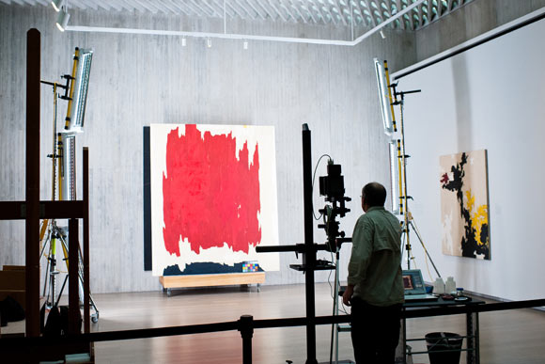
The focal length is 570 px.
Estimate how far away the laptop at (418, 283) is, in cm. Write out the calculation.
Edges: (404, 297), (436, 297)
Actual size ≈ 24.0 cm
Size in pixels = 436 - 404 = 32 px
Distance from the camera = focal length × actual size / size in pixels = 570 × 24.0 / 32 = 427.5 cm
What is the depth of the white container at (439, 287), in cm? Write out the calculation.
Edges: (439, 277), (439, 294)
Actual size ≈ 13.3 cm
Size in pixels = 294 - 277 = 17 px
Distance from the camera = focal length × actual size / size in pixels = 570 × 13.3 / 17 = 445.9 cm
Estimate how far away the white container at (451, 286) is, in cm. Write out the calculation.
Edges: (450, 276), (450, 294)
Actual size ≈ 13.9 cm
Size in pixels = 294 - 276 = 18 px
Distance from the camera = focal length × actual size / size in pixels = 570 × 13.9 / 18 = 440.2 cm
